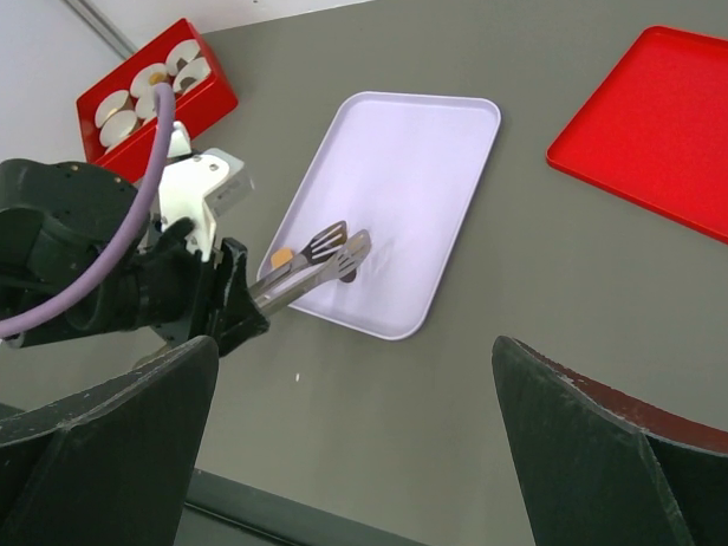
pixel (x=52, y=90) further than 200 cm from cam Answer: Nope
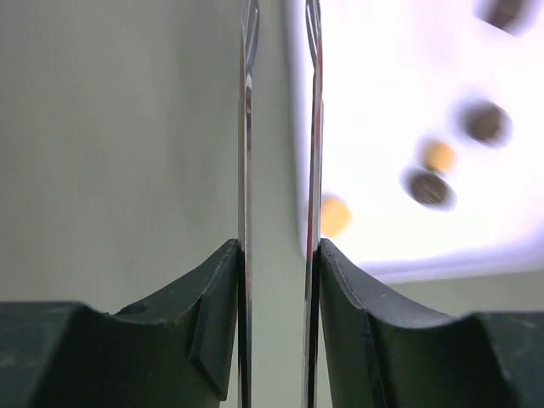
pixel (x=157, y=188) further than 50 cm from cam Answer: Nope
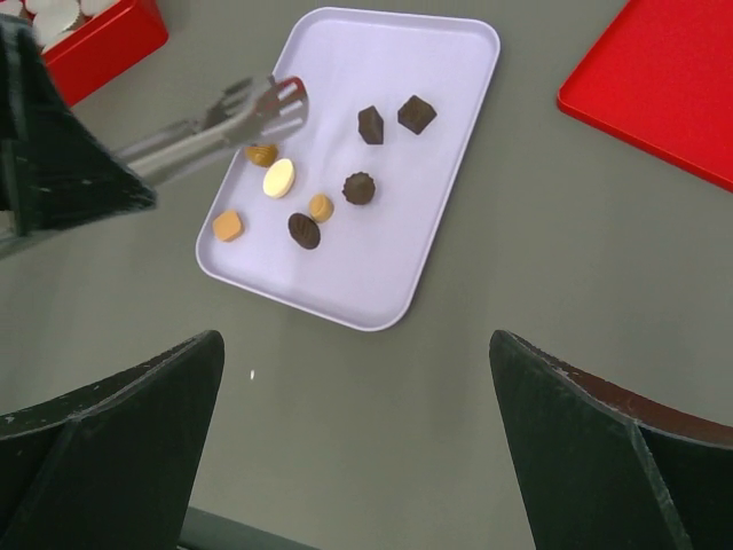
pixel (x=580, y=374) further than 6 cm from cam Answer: Yep
